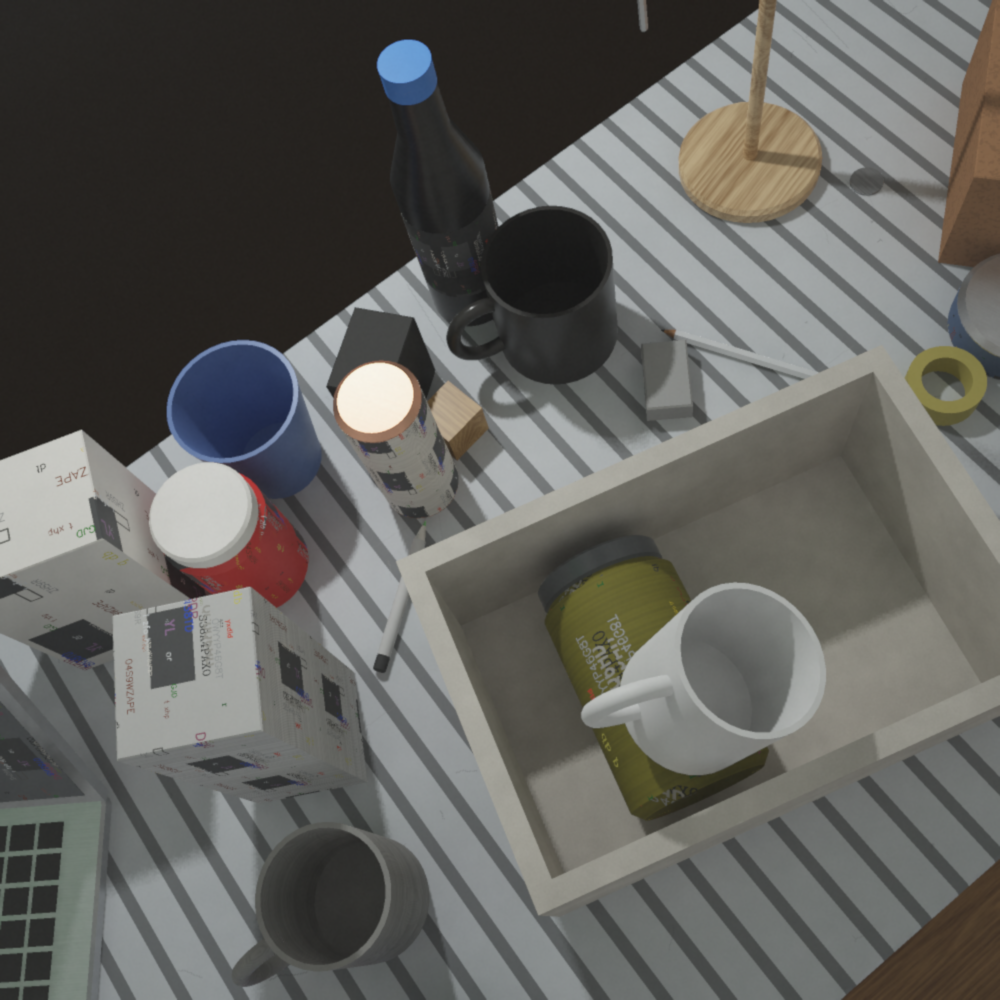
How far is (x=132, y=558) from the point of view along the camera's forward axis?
608 millimetres

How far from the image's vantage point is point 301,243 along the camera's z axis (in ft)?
4.048

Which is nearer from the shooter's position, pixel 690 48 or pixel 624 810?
pixel 624 810

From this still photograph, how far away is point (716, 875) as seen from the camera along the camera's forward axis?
2.059 feet

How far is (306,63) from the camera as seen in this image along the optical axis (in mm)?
1047

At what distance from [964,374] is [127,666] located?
549 mm

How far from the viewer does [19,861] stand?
0.674 meters

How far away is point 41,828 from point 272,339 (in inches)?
30.20

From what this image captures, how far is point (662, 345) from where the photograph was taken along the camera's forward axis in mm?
738

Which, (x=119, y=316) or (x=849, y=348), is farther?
(x=119, y=316)

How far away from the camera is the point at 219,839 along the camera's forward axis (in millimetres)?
675

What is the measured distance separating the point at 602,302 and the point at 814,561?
0.215 metres

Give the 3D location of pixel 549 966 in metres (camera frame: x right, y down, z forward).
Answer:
(0.029, 0.271, 0.622)

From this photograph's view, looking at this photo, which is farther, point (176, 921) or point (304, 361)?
point (304, 361)

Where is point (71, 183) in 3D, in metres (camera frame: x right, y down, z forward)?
(-0.392, -0.289, 0.979)

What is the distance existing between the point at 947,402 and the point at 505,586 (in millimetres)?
311

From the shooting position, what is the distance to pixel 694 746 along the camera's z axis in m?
0.519
